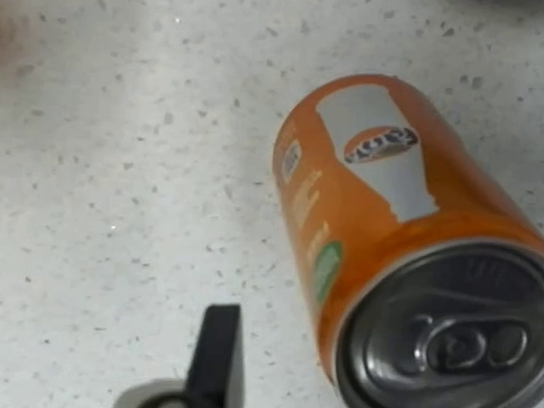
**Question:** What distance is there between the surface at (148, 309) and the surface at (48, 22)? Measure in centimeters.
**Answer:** 10.2

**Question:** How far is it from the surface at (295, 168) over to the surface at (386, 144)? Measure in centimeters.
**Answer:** 3.3

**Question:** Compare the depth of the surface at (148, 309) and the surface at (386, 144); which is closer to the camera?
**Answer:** surface at (386, 144)

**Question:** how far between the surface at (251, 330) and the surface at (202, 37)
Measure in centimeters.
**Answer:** 10.8

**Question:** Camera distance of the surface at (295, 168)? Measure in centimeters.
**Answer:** 21.1

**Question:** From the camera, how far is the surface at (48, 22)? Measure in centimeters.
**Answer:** 22.1

